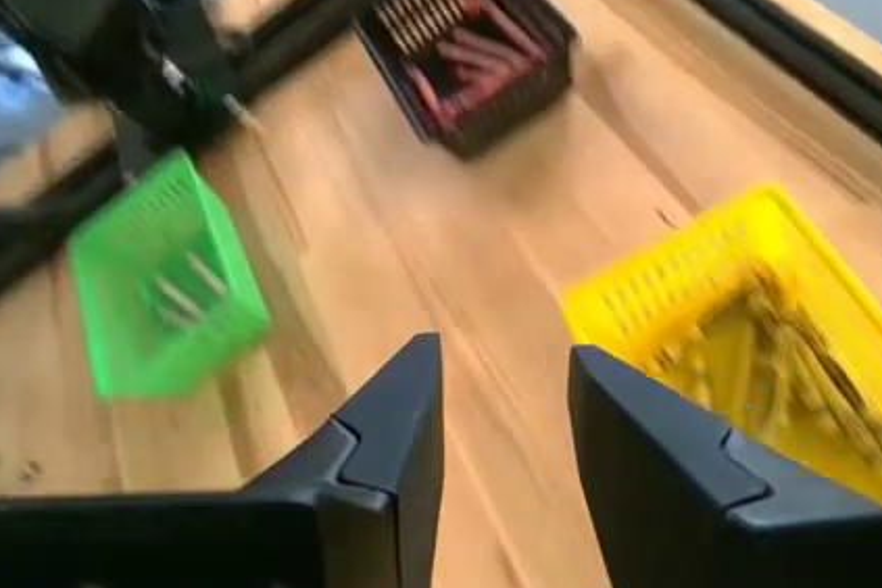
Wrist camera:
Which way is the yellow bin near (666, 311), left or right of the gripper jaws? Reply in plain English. To grasp the yellow bin near (666, 311), the jaws have to slide right.
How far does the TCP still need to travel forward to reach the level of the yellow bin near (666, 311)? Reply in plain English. The remaining forward travel before the fingers are even with the yellow bin near (666, 311) is 21.2 centimeters.
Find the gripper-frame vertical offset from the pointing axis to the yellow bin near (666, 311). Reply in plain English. The gripper's vertical error to the yellow bin near (666, 311), expressed in its own frame, is 9.1 centimeters down.
